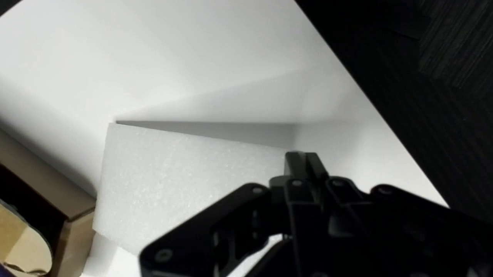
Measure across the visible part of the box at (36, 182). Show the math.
Physical size: about 19.1 cm
Edges: (7, 135), (85, 260)
Apparent size = sqrt((85 - 7)^2 + (260 - 135)^2) = 147 px
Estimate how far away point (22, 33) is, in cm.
32.7
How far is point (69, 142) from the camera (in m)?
0.339
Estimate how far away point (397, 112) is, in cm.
87.1
